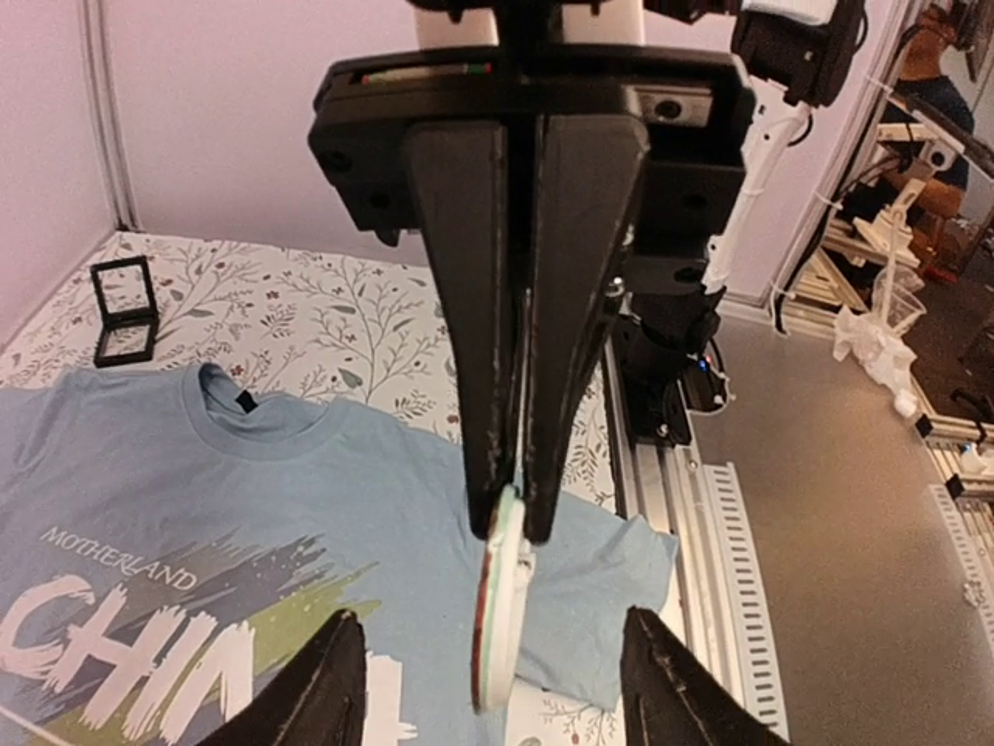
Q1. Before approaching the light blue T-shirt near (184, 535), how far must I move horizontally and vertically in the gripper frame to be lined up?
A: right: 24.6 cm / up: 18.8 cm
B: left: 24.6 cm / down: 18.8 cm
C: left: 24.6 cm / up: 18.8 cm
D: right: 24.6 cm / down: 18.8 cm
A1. B: left: 24.6 cm / down: 18.8 cm

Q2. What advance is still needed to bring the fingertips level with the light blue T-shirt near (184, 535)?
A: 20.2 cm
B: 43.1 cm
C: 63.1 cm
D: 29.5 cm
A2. A: 20.2 cm

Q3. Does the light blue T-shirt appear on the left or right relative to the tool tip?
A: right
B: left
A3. B: left

